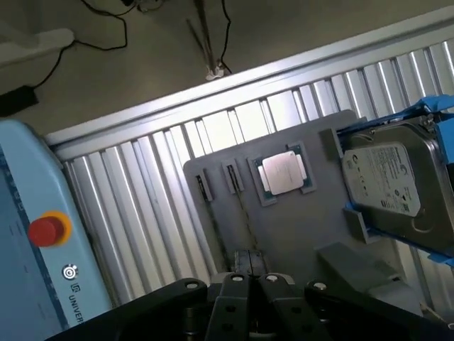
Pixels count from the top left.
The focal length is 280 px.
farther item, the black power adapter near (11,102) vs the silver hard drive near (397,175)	the black power adapter
